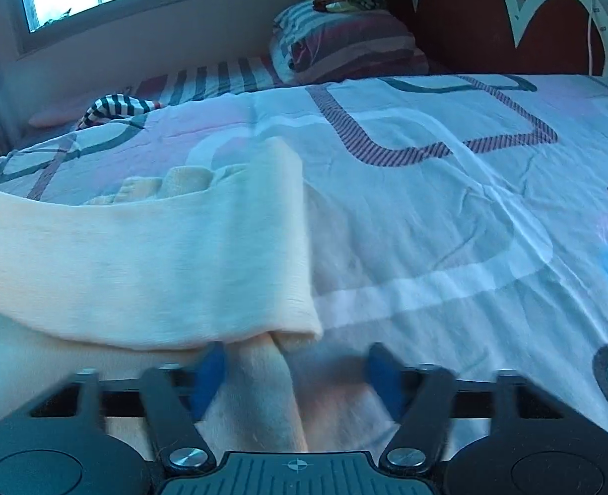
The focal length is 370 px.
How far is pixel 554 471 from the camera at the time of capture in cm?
4.4

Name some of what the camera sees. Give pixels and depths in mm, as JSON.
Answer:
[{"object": "sweater", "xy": [123, 255], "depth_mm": 181}, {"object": "bed", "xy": [471, 215], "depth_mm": 237}]

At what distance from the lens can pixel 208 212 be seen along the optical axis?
202mm

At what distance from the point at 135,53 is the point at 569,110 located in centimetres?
188.4

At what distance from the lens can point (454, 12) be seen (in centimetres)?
111.9

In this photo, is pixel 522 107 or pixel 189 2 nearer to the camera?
pixel 522 107

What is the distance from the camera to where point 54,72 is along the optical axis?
148.3 centimetres

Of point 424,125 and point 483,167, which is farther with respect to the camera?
point 424,125

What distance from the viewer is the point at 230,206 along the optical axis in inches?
8.01

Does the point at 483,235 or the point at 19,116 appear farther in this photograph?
the point at 19,116

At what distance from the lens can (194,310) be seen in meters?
0.155

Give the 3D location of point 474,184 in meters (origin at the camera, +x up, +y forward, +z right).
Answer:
(0.049, 0.262, 0.131)

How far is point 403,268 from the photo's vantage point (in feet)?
0.677

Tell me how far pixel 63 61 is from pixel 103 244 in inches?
78.14

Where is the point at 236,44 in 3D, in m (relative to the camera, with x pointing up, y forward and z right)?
(1.039, 1.679, -0.340)

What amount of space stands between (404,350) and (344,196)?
5.07 inches

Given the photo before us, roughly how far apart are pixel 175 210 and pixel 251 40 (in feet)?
5.948

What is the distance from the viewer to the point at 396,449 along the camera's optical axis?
58mm
